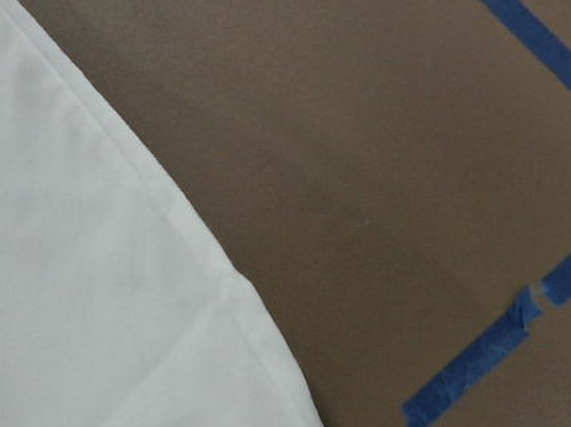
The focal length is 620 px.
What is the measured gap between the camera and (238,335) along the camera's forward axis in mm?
198

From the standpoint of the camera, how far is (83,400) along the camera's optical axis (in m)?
0.205

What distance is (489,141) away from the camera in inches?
8.44

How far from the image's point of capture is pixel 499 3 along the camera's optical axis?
0.716 feet

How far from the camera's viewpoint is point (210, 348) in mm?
200

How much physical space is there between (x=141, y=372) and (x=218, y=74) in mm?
105

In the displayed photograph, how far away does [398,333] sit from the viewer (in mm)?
210

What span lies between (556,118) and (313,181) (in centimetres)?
8.5

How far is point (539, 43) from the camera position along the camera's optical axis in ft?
0.710

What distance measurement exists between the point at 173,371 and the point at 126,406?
1.9cm

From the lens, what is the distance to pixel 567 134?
0.213m

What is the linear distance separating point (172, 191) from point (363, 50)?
0.084 metres

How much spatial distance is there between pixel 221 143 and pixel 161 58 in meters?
0.039

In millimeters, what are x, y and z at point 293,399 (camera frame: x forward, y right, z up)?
(189, 2, -55)

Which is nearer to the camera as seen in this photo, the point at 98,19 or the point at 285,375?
the point at 285,375

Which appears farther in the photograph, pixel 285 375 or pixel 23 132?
pixel 23 132

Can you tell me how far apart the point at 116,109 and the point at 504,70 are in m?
0.138

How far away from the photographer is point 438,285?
211mm

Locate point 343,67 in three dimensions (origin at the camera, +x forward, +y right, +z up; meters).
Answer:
(0.219, 0.021, 0.052)

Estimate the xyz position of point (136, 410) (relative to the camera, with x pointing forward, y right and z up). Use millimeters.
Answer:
(202, -48, -63)
